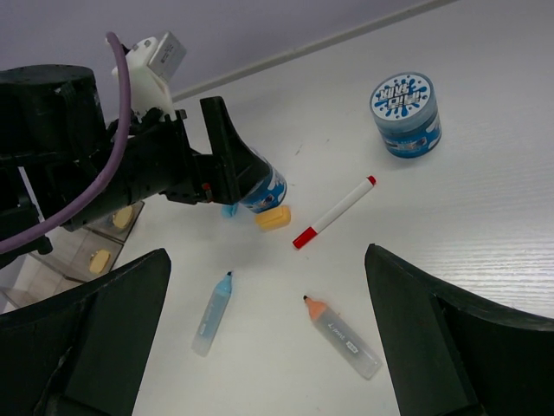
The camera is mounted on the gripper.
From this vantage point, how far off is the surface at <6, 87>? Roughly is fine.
21 cm

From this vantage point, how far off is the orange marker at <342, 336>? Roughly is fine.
34 cm

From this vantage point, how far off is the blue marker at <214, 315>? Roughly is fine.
42 cm

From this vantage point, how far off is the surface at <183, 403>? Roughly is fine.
40 cm

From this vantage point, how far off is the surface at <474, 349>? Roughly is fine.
7 cm

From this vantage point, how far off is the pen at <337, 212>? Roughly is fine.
40 cm

